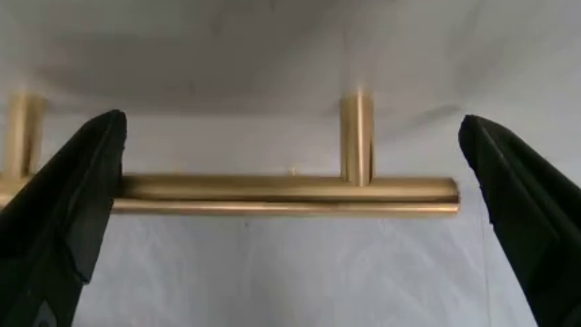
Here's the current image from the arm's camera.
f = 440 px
Along the camera's viewing axis, pixel x=204, y=241 is 51 centimeters out.
Looking through the camera, pixel x=129, y=254 is about 50 centimeters away.
The distance from the camera to pixel x=512, y=318 comes out to 52 centimeters.
distance from pixel x=204, y=241 to pixel x=184, y=293 is roughly 6 centimeters
The camera is separated from pixel x=184, y=293 by 50 centimeters.
